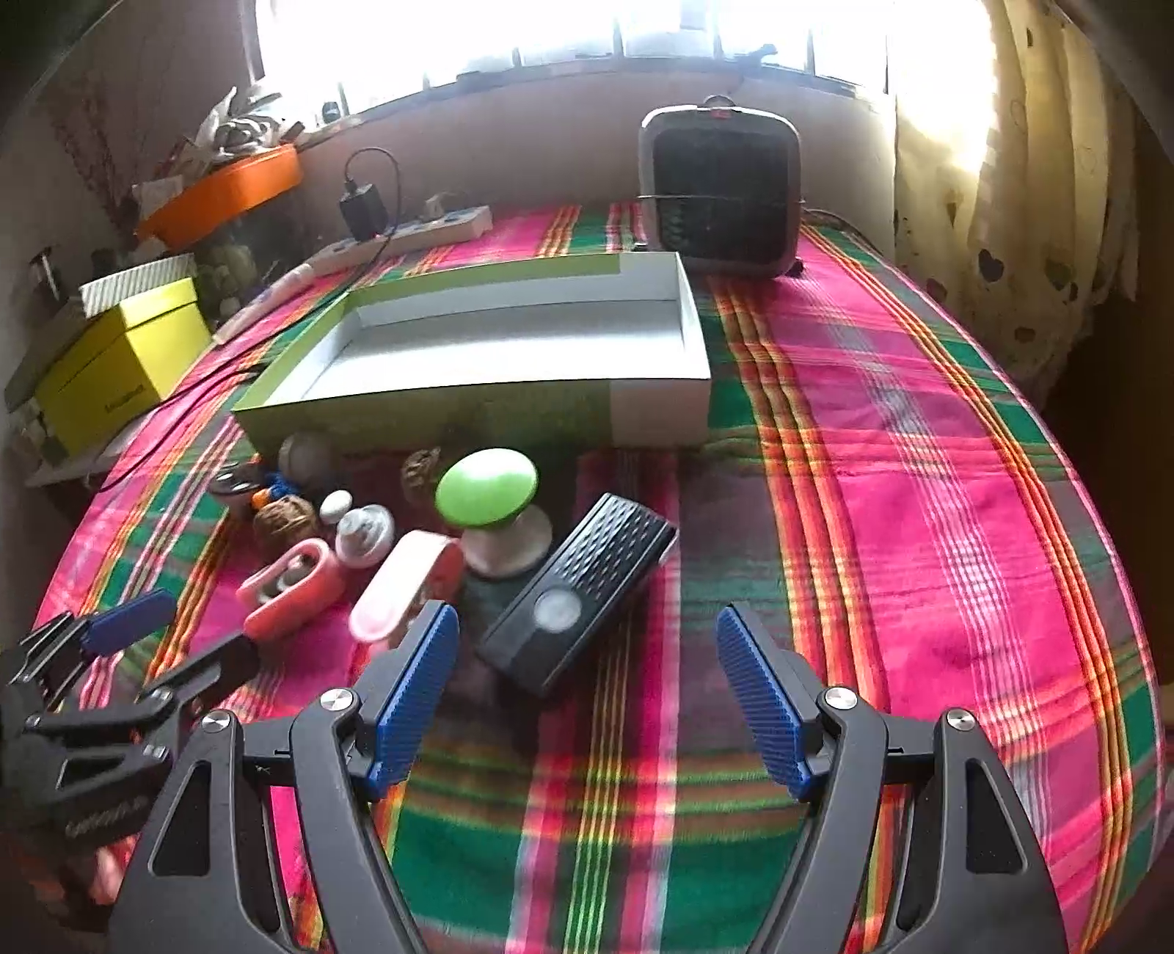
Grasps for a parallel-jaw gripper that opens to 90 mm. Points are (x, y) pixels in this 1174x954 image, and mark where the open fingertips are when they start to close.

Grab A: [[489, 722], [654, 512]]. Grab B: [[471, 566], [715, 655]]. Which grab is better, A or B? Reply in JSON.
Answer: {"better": "A", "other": "blocked"}

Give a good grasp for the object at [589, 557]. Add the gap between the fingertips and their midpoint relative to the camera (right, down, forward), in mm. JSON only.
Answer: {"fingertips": [[505, 729], [683, 534]], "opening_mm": 84, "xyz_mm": [6, 39, 130]}

